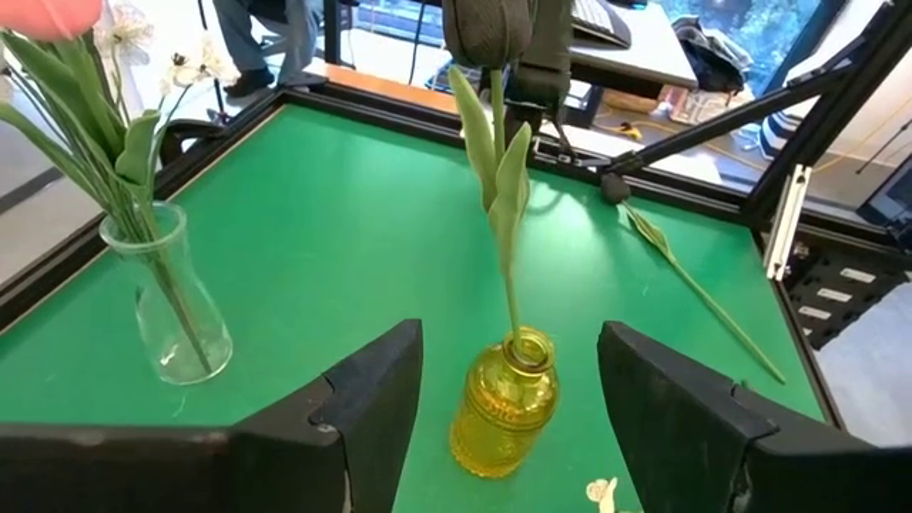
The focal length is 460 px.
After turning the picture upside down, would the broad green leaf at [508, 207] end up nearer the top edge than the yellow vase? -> no
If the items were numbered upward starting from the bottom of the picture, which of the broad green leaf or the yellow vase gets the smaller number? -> the yellow vase
